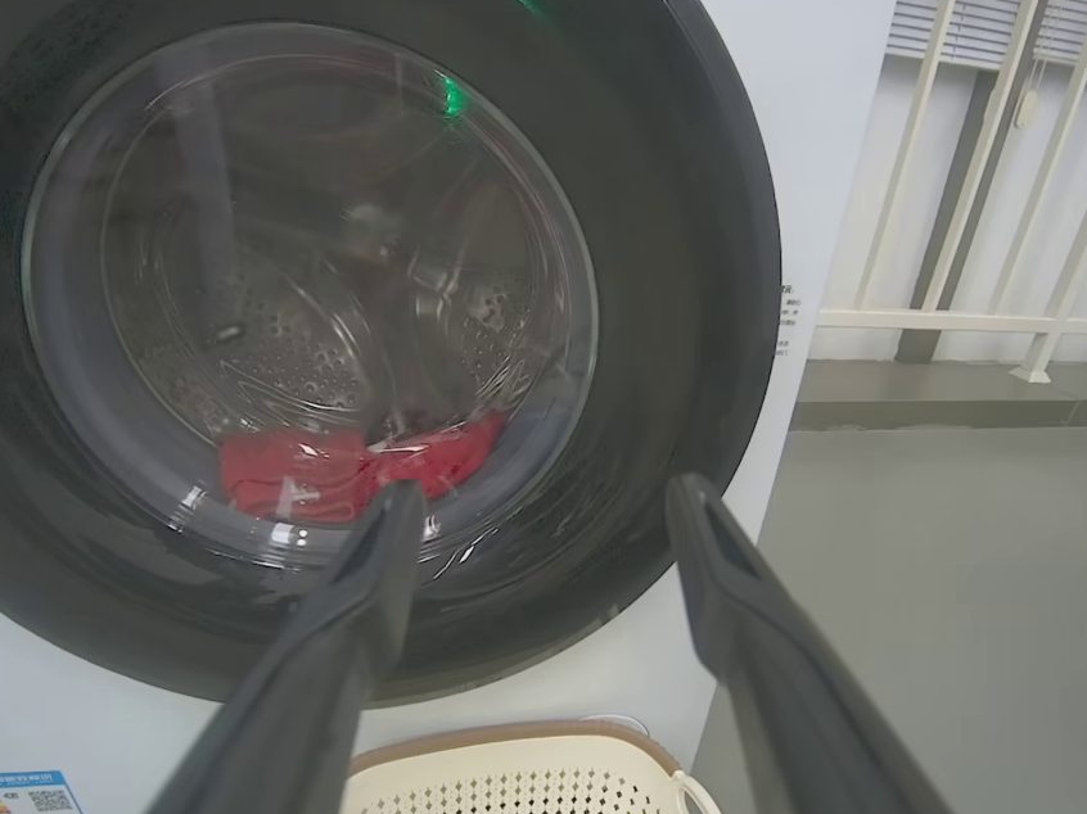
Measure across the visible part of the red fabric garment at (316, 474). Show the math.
Physical size ≈ 17.3 cm
Edges: (223, 482), (482, 462)
Apparent size = √((482 - 223)² + (482 - 462)²) = 260 px
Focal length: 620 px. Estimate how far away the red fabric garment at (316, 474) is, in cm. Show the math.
Depth = focal length · physical size / apparent size = 620 · 17.3 / 260 = 41.3 cm
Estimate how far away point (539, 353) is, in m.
0.400
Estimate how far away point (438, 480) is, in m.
0.439
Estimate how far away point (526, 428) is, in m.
0.423
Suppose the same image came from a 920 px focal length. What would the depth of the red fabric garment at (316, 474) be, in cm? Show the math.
Depth = focal length · physical size / apparent size = 920 · 17.3 / 260 = 61.2 cm
